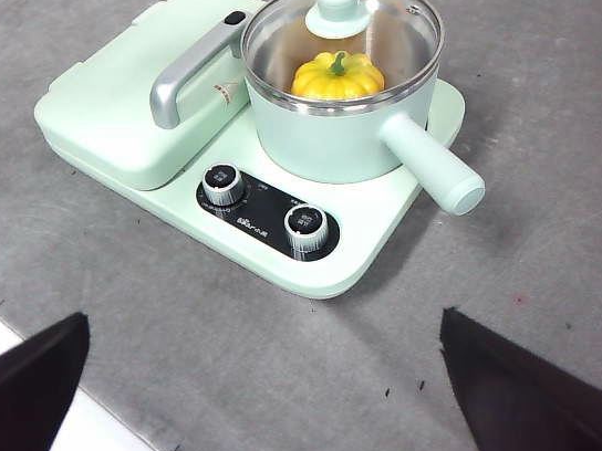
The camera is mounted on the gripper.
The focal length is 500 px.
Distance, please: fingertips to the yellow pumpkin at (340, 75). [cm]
33.8 cm
